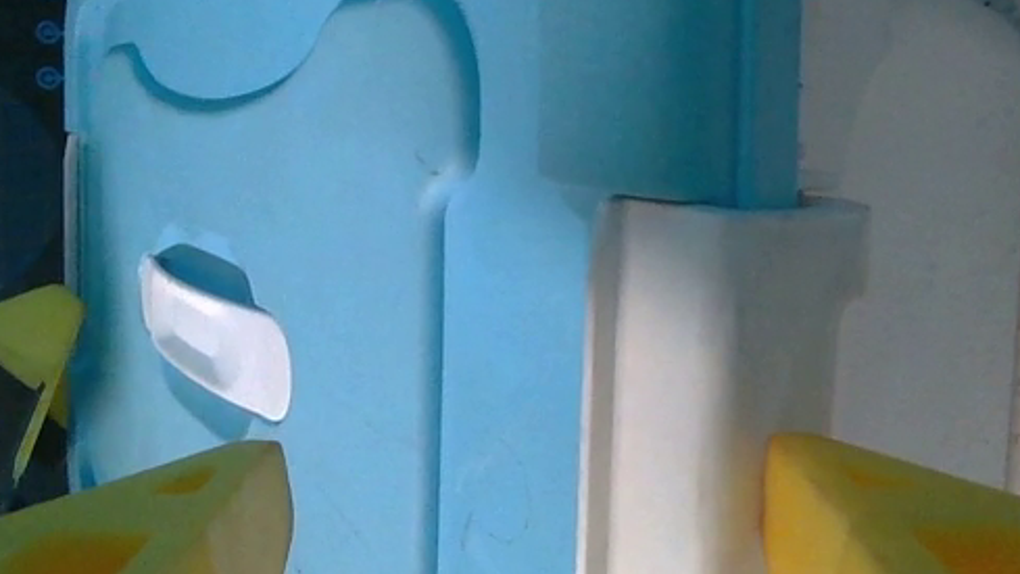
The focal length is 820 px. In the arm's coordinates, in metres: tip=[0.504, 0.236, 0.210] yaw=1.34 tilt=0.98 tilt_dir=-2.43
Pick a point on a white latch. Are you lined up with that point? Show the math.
White latch: pixel (691, 399)
Where the gripper would land if lowered straight down: (610, 456)
Error right in the image ≈ 0.012 m
Error up in the image ≈ 0.009 m
Image right, in the arm's axes = (cos(yaw), sin(yaw)) = (cos(1.34), sin(1.34)) = (0.229, 0.973)
Image up, in the arm's axes = (-sin(yaw), cos(yaw)) = (-0.973, 0.229)
Move = error right · image right + error up · image up = 0.012 · (0.229, 0.973) + 0.009 · (-0.973, 0.229) = (-0.006, 0.014) m
Target = tip + move = (0.504, 0.236) + (-0.006, 0.014) = (0.498, 0.250) m
Length of the move = √((-0.006)² + 0.014²) = 0.015 m
Lined up (within 0.02 m)? 0.015 < 0.02, so yes
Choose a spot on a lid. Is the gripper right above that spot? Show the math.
Lid: pixel (359, 128)
Where the gripper would land if lowered straight down: (610, 456)
Error right in the image ≈ -0.064 m
Error up in the image ≈ 0.048 m
Image right, in the arm's axes = (cos(yaw), sin(yaw)) = (cos(1.34), sin(1.34)) = (0.229, 0.973)
Image up, in the arm's axes = (-sin(yaw), cos(yaw)) = (-0.973, 0.229)
Move = error right · image right + error up · image up = -0.064 · (0.229, 0.973) + 0.048 · (-0.973, 0.229) = (-0.061, -0.051) m
Target = tip + move = (0.504, 0.236) + (-0.061, -0.051) = (0.443, 0.185) m
Length of the move = √((-0.061)² + (-0.051)²) = 0.080 m
Lined up (within 0.02 m)? 0.080 ≥ 0.02, so no
